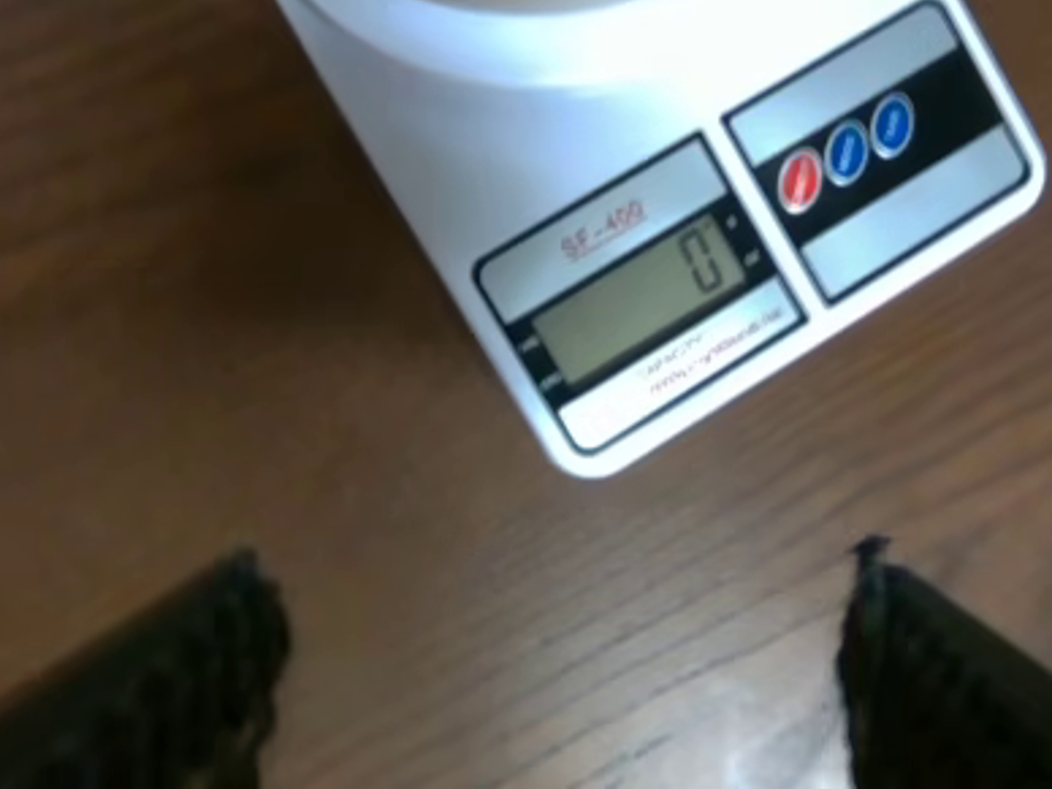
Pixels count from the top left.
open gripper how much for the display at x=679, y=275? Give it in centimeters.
1.8

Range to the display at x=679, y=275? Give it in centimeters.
21.7

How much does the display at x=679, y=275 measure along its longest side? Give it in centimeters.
5.1

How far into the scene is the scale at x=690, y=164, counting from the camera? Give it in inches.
8.5

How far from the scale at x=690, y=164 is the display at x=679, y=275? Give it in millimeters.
27

